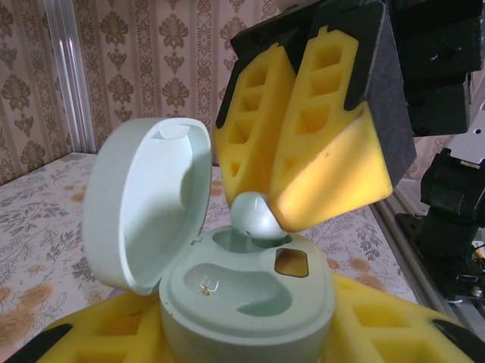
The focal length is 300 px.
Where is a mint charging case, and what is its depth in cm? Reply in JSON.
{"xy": [250, 295], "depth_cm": 6.6}
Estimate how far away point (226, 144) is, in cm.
10.6
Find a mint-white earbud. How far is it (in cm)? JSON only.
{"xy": [255, 215], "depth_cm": 8.3}
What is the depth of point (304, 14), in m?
0.117
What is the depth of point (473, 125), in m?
0.355
